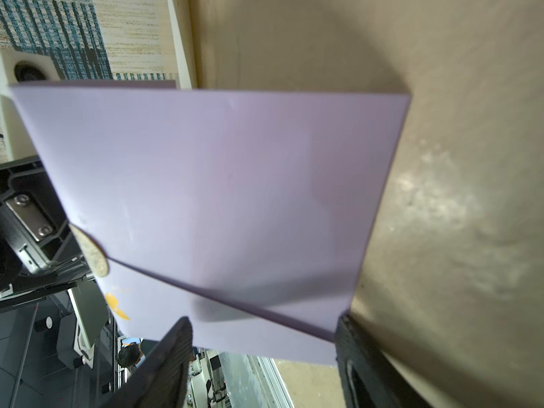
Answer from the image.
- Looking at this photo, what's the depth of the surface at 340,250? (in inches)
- 3.2 inches
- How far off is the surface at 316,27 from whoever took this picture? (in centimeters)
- 7.6 centimeters
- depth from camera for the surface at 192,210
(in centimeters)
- 7.9 centimeters
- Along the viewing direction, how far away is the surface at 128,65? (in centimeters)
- 49.0 centimeters
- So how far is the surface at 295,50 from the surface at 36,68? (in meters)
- 0.178 meters
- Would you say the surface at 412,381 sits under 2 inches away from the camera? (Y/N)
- N
